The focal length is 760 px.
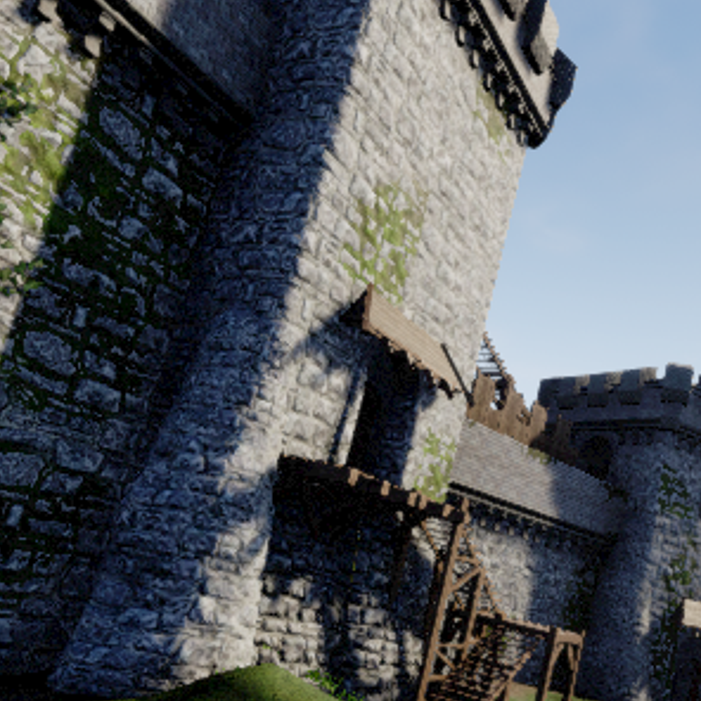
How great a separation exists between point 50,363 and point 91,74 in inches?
235

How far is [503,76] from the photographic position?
1003 inches

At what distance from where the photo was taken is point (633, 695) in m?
32.2

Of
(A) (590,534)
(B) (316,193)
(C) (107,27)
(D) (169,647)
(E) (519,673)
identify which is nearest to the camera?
(D) (169,647)

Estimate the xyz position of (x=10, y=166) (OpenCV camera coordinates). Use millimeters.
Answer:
(-6149, -3295, 16520)

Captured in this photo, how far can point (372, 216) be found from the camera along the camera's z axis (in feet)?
67.8

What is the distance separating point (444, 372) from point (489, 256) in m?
5.43

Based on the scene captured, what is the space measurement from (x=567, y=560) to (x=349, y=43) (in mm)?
24462

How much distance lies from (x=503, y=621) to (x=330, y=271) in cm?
1336

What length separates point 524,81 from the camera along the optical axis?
26.1m

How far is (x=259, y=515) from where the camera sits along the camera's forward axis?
17.0 metres

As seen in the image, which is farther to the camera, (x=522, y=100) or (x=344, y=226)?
(x=522, y=100)

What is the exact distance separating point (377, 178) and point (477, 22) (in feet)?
22.0

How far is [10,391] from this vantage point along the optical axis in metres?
16.6

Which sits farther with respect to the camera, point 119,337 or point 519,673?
point 519,673

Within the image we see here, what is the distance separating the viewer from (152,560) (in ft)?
53.9

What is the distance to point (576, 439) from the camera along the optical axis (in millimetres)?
41930

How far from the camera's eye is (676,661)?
35.1m

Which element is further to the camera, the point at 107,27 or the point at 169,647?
the point at 107,27

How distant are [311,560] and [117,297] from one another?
308 inches

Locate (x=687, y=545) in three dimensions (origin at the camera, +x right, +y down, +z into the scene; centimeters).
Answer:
(1735, 998, 3569)

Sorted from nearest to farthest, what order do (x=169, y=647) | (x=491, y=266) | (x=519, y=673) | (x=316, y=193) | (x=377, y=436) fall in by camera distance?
1. (x=169, y=647)
2. (x=316, y=193)
3. (x=377, y=436)
4. (x=491, y=266)
5. (x=519, y=673)

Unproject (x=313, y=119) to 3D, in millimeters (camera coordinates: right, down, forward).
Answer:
(-655, -5380, 19551)
